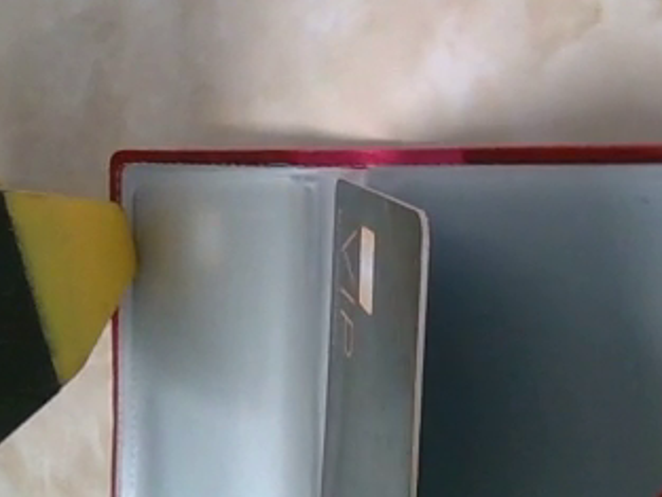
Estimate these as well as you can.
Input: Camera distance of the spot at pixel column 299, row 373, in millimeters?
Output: Looks like 147mm.
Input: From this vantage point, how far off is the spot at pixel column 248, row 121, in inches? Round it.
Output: About 7in from the camera.
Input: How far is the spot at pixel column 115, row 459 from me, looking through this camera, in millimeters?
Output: It's about 194mm away.
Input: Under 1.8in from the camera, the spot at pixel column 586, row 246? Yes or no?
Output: no
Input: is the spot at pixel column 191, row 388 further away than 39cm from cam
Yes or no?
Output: no
